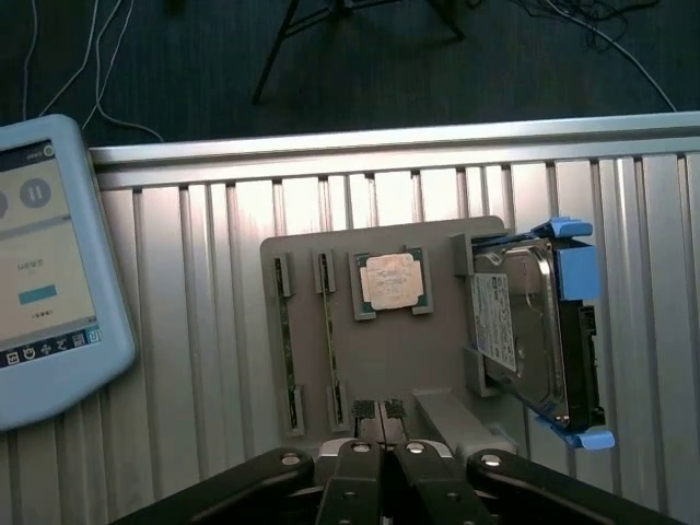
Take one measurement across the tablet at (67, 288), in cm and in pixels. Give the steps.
Real size ≈ 22.7 cm
Endpoints: (67, 117), (67, 408)
Apparent size = 408 − 117 = 291 px
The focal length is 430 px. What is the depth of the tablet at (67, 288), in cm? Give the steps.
Distance = focal length × real size / apparent size = 430 × 22.7 / 291 = 33.5 cm
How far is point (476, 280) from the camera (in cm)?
32.9
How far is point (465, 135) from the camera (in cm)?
37.6
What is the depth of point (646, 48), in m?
1.259
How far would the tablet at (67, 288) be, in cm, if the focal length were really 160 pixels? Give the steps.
Distance = focal length × real size / apparent size = 160 × 22.7 / 291 = 12.5 cm
